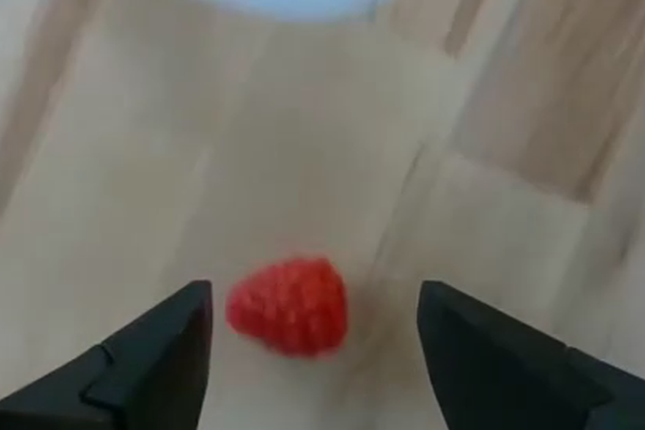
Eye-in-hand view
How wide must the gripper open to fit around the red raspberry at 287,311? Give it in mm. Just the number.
28
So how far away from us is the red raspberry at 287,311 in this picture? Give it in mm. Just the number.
118
